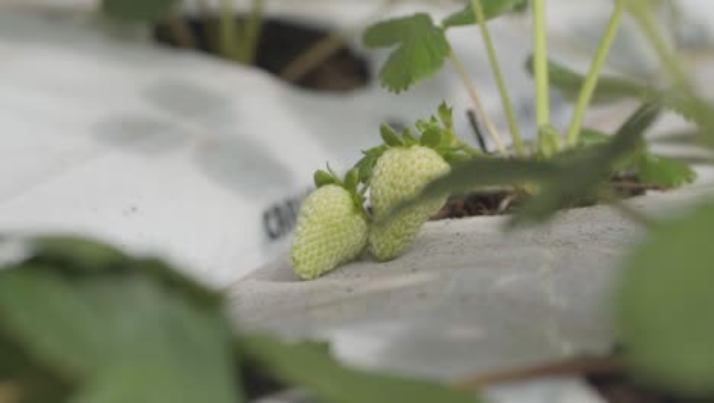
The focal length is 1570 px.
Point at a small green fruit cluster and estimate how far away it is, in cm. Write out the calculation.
Position in the image: (388, 191)
Edge pixels: (293, 269), (453, 133)
Size in the image = sqrt((453 - 293)^2 + (269 - 133)^2) = 210 px
Real size: about 5.9 cm
Distance = focal length * real size / size in the image = 1570 * 5.9 / 210 = 44.1 cm
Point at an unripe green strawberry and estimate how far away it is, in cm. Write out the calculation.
Position in the image: (398, 190)
Edge pixels: (382, 260), (418, 145)
Size in the image = sqrt((418 - 382)^2 + (260 - 145)^2) = 121 px
Real size: about 3.3 cm
Distance = focal length * real size / size in the image = 1570 * 3.3 / 121 = 42.8 cm
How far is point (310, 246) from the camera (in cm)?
44.2
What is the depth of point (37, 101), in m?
0.62
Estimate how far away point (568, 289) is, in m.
0.36
